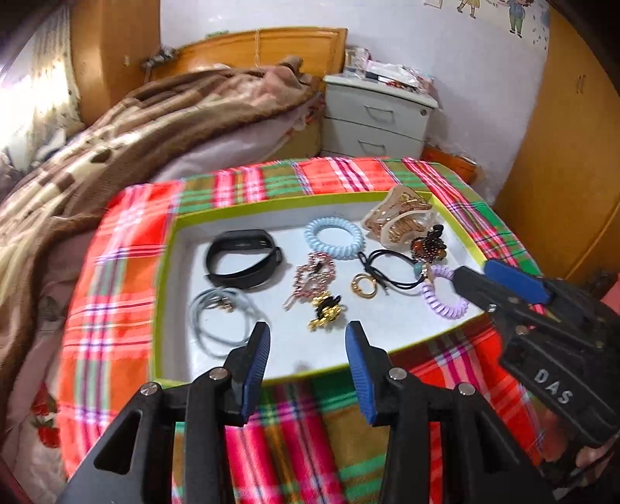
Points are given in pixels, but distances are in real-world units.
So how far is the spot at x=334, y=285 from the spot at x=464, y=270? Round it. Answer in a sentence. A string stretched from the spot at x=334, y=285 to the spot at x=464, y=270 would measure 0.10 meters.
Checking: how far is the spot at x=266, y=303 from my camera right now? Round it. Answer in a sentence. The spot at x=266, y=303 has a depth from the camera of 0.18 meters.
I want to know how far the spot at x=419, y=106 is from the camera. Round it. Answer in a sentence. The spot at x=419, y=106 lies at roughly 0.60 meters from the camera.
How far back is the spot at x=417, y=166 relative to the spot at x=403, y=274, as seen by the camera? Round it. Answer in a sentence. The additional distance from the camera to the spot at x=417, y=166, beyond the spot at x=403, y=274, is 0.15 meters.
